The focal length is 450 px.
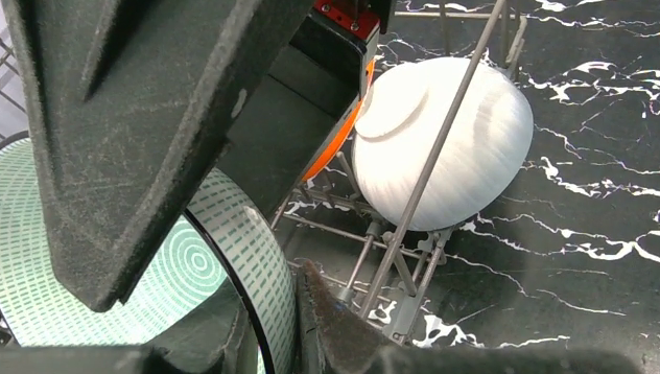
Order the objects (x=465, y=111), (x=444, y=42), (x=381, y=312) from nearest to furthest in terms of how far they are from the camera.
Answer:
1. (x=465, y=111)
2. (x=381, y=312)
3. (x=444, y=42)

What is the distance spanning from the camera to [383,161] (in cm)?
28.2

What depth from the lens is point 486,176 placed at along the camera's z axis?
0.874 ft

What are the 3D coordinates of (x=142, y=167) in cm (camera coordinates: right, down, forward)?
(-3.1, -0.3, 7.2)

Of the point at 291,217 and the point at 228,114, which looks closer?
the point at 228,114

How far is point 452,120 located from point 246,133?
12.2 cm

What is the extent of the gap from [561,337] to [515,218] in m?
0.096

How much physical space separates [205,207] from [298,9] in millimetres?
46

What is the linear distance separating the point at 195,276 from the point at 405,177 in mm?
156

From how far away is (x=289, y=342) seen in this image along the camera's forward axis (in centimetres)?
10.6

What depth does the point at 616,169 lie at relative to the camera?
14.80 inches

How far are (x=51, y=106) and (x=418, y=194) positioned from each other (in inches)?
6.92

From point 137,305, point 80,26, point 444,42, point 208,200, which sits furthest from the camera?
point 444,42

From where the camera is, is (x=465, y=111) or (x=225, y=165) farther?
(x=465, y=111)

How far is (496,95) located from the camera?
274 millimetres

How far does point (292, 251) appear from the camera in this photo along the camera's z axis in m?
0.410

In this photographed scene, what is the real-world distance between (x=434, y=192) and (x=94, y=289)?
221 mm

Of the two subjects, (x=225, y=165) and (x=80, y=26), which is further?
(x=225, y=165)

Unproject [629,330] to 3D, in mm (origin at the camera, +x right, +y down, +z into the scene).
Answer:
(199, 96, 314)

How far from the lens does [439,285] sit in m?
0.361

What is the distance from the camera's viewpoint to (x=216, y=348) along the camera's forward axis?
0.074m

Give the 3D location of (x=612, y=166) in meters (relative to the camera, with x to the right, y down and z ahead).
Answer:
(0.221, -0.015, 0.377)

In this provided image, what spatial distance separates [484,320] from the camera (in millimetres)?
340
